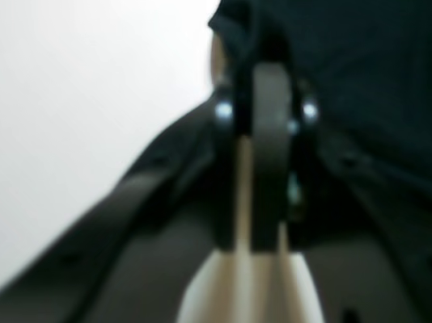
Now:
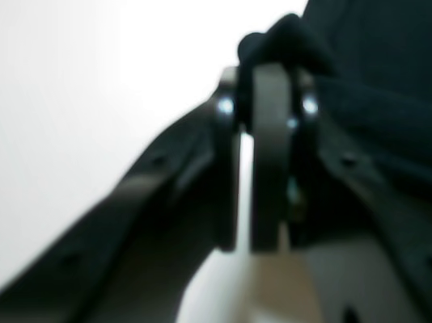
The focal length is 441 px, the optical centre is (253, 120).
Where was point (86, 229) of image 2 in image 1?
on the gripper
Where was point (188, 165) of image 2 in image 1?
on the gripper
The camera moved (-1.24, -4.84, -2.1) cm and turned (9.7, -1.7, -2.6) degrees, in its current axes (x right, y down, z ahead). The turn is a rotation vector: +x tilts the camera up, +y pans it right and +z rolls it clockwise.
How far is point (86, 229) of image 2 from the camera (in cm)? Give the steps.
In image 1: it moves with the camera, so can't triangulate
Depth: about 6.6 cm
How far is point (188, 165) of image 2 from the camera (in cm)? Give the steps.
In image 1: it moves with the camera, so can't triangulate
Depth: about 8.5 cm
